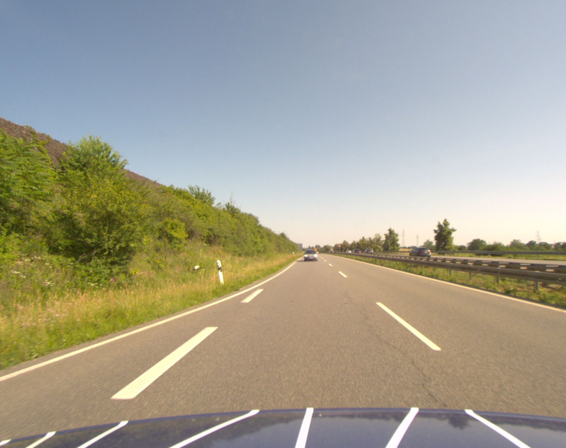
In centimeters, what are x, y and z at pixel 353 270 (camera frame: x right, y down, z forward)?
(522, 339, 2204)

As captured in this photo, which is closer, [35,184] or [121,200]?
[35,184]

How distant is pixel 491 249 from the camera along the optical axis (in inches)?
1572

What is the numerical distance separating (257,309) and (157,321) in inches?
101

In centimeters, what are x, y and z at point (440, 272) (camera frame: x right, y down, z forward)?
(907, 277, 1685)

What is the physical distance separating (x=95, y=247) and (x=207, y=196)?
66.9 feet

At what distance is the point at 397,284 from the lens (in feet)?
42.5

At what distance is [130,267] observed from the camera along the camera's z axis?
42.6 feet

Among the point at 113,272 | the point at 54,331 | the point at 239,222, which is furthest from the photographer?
the point at 239,222

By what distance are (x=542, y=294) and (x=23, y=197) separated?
15709 mm

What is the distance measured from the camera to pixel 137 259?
15356 mm

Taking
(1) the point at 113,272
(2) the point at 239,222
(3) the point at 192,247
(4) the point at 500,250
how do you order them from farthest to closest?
(4) the point at 500,250
(2) the point at 239,222
(3) the point at 192,247
(1) the point at 113,272

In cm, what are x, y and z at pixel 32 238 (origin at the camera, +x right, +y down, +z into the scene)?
(-906, 61, 1218)

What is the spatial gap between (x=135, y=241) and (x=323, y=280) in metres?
8.75

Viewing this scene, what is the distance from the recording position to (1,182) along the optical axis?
9.29 meters

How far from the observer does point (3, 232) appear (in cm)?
1038

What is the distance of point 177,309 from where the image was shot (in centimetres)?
848

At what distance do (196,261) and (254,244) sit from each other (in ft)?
56.3

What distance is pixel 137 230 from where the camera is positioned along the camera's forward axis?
12.1m

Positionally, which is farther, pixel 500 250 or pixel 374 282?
pixel 500 250

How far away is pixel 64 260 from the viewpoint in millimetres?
12150

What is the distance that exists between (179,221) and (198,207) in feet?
14.2

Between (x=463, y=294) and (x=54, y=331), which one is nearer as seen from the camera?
(x=54, y=331)
